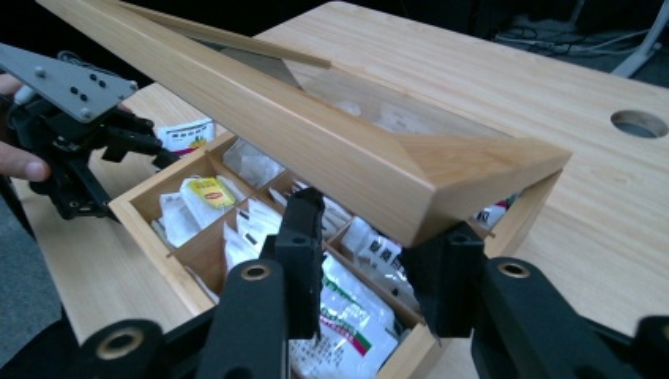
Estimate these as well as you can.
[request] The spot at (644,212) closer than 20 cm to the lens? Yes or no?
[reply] No
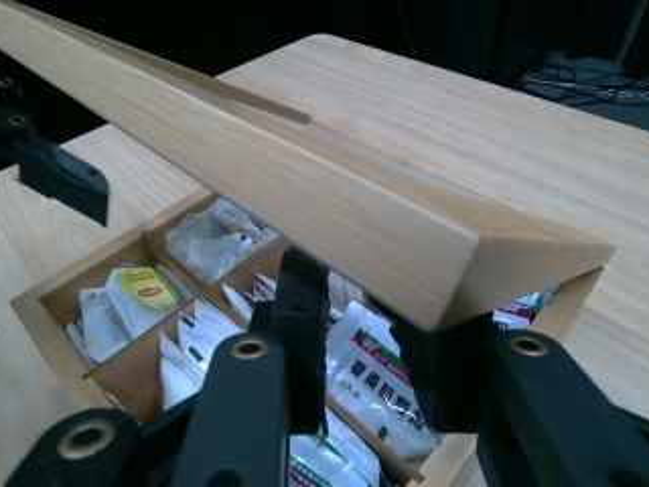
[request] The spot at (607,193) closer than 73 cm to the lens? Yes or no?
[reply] Yes
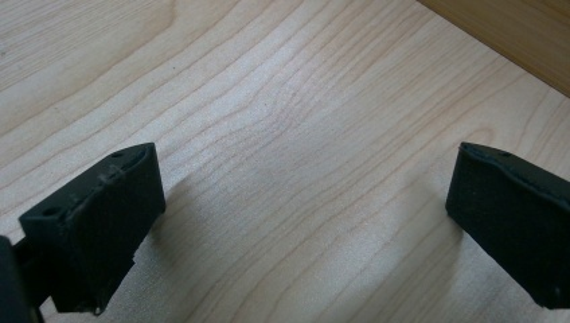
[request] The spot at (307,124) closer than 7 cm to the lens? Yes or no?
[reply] No
